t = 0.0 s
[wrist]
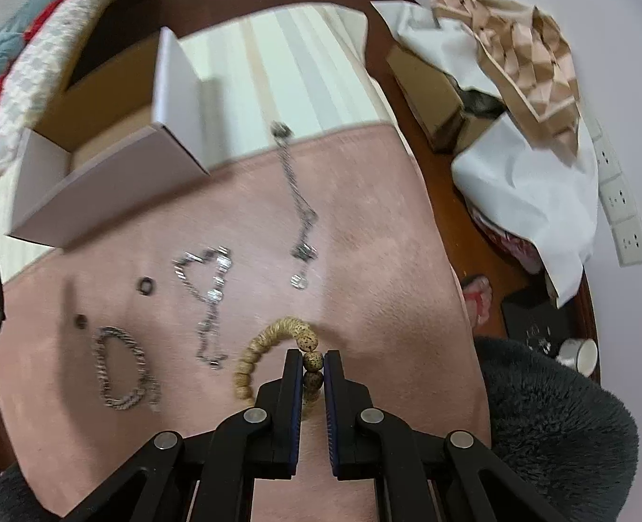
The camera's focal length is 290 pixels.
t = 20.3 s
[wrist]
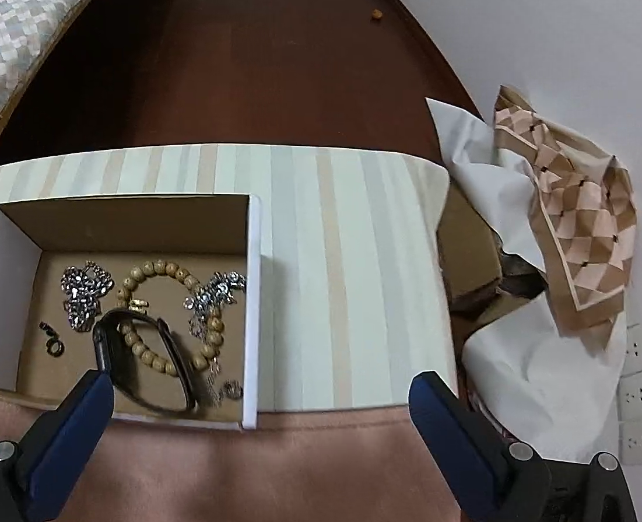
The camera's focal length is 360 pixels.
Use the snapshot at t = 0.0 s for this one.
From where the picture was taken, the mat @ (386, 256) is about 18.3 centimeters away.
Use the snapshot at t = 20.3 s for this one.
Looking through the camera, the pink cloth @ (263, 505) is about 18.2 centimeters away.
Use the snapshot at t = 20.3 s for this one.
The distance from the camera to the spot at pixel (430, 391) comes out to 10.0 centimeters.
